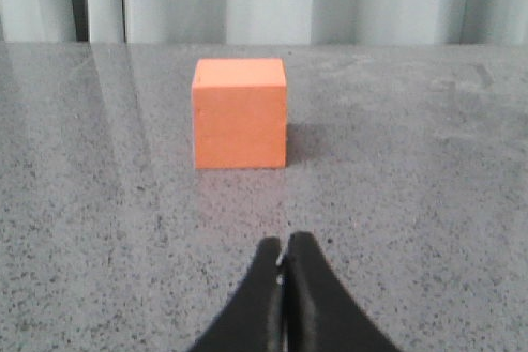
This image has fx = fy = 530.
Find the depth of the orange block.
approx. 33.4 centimeters

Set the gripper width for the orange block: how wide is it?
approx. 6.0 centimeters

